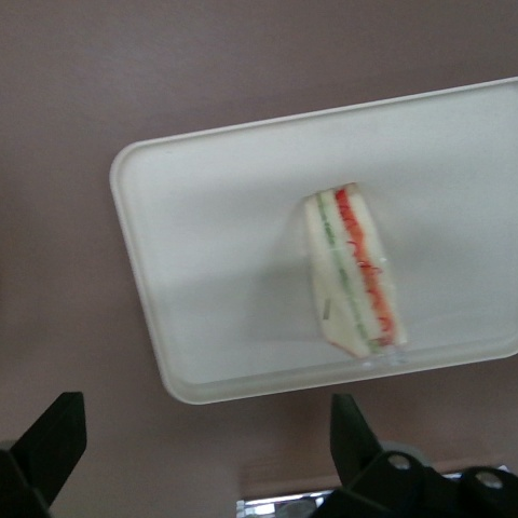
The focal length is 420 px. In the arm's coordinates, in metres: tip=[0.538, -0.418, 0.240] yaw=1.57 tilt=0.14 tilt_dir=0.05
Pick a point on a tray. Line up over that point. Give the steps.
Tray: at (207, 248)
Spot straight below the gripper: (225, 244)
Error right in the image ~ -0.017 m
Error up in the image ~ -0.003 m
Image right, in the arm's axes = (cos(yaw), sin(yaw)) = (cos(1.57), sin(1.57)) = (0.001, 1.000)
Image up, in the arm's axes = (-sin(yaw), cos(yaw)) = (-1.000, 0.001)
Move = error right * image right + error up * image up = -0.017 * (0.001, 1.000) + (-0.003) * (-1.000, 0.001) = (0.003, -0.017) m
Target = tip + move = (0.538, -0.418) + (0.003, -0.017) = (0.541, -0.435) m
Distance to move = sqrt(0.003**2 + (-0.017)**2) = 0.017 m
Lined up already (within 0.02 m)? 0.017 < 0.02, so yes
